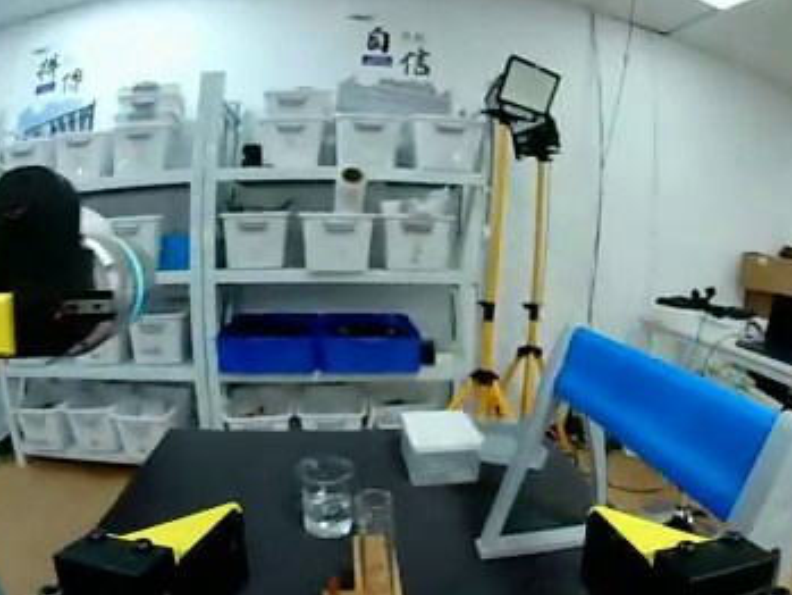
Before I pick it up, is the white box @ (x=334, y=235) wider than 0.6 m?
no
